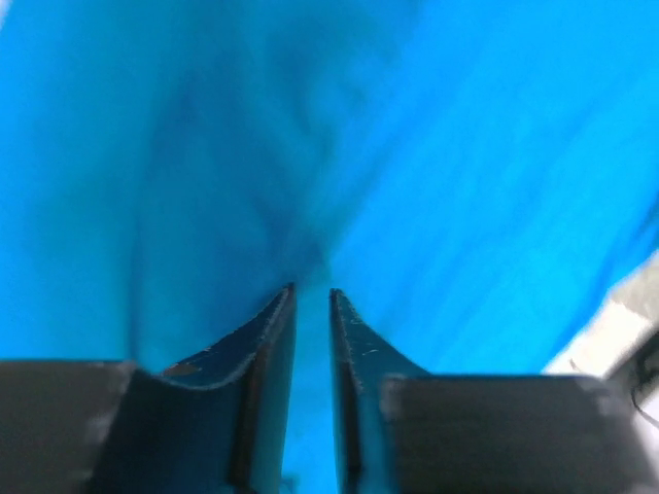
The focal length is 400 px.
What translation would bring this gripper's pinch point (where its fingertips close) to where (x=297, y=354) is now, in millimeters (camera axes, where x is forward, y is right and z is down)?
(20, -7, 27)

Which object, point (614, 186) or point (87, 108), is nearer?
point (87, 108)

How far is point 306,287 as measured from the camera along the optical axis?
0.157m

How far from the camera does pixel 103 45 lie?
0.303ft

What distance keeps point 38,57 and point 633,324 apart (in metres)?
0.429

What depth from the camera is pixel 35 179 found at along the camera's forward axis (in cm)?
9.7

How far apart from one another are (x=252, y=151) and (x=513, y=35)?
0.364 feet

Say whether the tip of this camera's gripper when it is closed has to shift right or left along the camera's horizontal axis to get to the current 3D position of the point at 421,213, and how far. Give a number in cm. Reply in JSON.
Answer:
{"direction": "right", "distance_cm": 4.5}

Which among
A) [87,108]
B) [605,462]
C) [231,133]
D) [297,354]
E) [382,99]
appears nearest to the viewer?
[605,462]

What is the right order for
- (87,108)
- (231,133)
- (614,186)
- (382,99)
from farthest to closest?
(614,186)
(382,99)
(231,133)
(87,108)

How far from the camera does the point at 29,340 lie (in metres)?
0.112

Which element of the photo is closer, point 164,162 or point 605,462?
point 605,462

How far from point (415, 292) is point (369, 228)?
47 mm

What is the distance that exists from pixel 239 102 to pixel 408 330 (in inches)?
5.27

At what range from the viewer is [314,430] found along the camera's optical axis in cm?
19.7

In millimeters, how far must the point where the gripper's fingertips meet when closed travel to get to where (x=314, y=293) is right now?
11

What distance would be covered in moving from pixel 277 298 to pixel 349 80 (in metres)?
0.074

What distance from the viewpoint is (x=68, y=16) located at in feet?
0.287

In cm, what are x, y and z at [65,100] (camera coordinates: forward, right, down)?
(9.3, -6.1, -3.5)

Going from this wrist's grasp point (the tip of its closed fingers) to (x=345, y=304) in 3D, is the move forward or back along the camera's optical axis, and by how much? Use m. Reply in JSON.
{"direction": "back", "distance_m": 0.025}

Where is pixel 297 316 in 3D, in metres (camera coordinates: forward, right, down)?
(0.161, -0.012, 0.027)

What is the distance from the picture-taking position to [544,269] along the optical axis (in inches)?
9.10

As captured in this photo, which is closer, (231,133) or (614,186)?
(231,133)

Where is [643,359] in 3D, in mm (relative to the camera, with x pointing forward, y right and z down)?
(381, 301, 105)

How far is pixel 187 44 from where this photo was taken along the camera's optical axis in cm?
10.1

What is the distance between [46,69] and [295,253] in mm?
88

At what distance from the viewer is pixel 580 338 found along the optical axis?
0.302 meters
